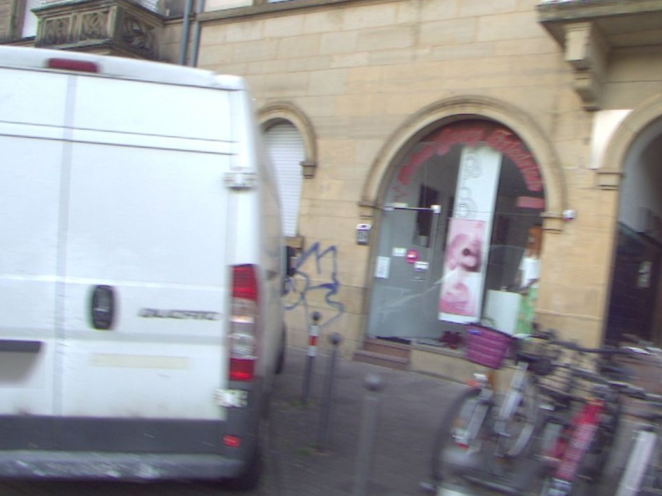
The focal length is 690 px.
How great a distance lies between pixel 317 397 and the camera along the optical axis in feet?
24.3

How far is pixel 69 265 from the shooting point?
3.70 metres

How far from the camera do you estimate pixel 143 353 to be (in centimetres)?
371

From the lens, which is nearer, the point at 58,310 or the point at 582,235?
the point at 58,310

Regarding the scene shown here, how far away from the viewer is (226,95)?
12.4ft

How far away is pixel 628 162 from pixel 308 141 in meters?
5.00

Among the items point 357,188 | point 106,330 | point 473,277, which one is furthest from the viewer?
point 357,188

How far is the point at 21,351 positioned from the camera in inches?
143

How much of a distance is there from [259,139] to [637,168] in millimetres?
6355

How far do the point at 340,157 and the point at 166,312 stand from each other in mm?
7244

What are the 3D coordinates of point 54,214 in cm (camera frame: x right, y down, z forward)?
(-140, -16, 372)

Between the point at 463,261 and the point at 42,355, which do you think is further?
the point at 463,261

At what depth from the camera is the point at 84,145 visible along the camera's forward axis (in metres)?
3.75

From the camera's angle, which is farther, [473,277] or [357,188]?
[357,188]

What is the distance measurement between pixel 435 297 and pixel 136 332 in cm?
879

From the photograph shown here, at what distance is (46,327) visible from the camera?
12.1 ft

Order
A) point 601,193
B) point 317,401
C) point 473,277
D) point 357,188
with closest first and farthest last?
point 317,401, point 601,193, point 473,277, point 357,188

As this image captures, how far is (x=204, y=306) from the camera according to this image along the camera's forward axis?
3.73m

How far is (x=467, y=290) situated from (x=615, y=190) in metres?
2.45

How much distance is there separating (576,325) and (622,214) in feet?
4.80

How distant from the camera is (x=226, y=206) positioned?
375 cm

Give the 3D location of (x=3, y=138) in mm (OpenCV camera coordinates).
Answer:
(-1637, -524, 3736)

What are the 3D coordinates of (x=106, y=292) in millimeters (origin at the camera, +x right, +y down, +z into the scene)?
(-1126, 225, 3628)
